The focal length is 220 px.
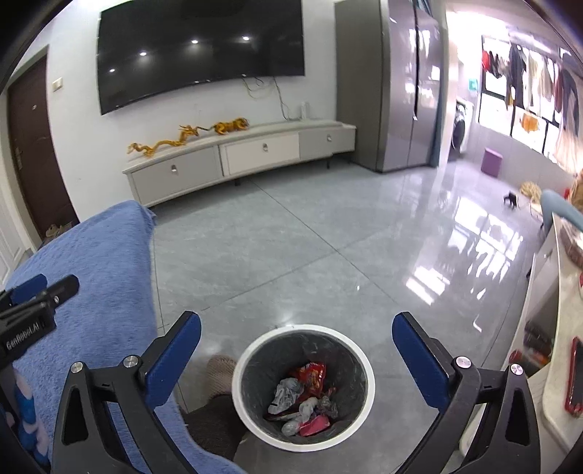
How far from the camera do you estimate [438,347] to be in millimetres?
74

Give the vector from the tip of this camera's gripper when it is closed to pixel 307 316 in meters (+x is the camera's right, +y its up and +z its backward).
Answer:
(0.035, -0.197, -0.616)

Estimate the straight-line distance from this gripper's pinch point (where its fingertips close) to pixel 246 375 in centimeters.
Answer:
32.1

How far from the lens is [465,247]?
100.8cm

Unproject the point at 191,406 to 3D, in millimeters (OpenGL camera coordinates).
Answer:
(-306, -459, -481)

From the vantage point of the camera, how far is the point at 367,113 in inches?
62.05

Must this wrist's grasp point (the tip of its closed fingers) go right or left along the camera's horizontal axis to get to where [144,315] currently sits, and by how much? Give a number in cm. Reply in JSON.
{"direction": "left", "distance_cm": 19.6}

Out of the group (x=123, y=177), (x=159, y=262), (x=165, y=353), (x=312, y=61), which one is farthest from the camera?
(x=312, y=61)

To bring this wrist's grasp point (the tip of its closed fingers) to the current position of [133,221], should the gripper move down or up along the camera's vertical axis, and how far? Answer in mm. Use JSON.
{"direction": "up", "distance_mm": 92}

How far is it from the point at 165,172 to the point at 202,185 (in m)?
0.271

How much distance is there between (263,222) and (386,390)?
98.8 cm

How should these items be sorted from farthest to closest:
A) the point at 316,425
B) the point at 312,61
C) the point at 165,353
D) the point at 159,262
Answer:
the point at 312,61 > the point at 159,262 > the point at 316,425 > the point at 165,353

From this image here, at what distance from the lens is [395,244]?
1039 millimetres

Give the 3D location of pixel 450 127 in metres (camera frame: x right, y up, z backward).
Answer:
(1.753, 1.374, -1.844)

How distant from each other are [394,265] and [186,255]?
0.973 m

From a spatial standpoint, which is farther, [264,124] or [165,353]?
[264,124]

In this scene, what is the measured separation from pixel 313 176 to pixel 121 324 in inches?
66.63

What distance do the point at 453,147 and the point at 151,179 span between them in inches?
130.55

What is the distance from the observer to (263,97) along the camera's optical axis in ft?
4.826

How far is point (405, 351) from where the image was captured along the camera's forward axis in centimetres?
9.1

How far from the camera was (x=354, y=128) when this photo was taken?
1728mm

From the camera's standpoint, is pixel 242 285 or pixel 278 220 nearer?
pixel 242 285

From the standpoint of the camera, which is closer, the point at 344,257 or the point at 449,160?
the point at 344,257

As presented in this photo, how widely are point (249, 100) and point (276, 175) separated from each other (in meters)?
0.662

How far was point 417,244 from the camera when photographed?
103.5cm

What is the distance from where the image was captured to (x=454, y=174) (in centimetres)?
199.4

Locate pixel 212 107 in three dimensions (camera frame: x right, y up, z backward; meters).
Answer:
(-0.607, 1.020, -1.315)
